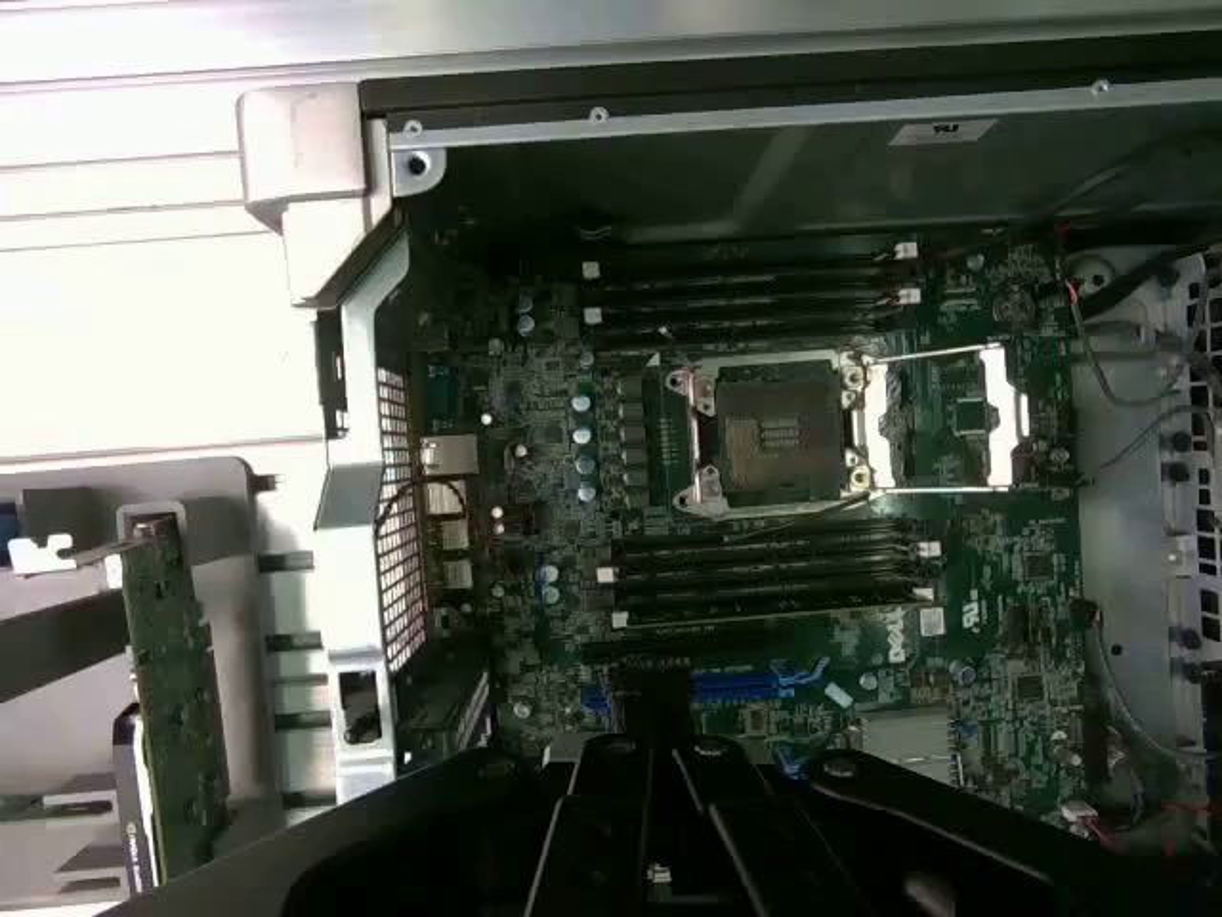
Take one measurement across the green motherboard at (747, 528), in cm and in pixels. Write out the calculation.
True size ≈ 23.2 cm
Opposite edges: (737, 245), (755, 737)
Size in the image = √((755 − 737)² + (737 − 245)²) = 492 px
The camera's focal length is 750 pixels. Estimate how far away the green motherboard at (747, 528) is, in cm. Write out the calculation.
Depth = focal length × true size ÷ size in the image = 750 × 23.2 ÷ 492 = 35.4 cm
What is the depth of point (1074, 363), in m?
0.360
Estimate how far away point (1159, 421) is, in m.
0.374
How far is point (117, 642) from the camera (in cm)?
35.3
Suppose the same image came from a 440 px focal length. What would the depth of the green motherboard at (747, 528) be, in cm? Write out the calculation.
Depth = focal length × true size ÷ size in the image = 440 × 23.2 ÷ 492 = 20.7 cm
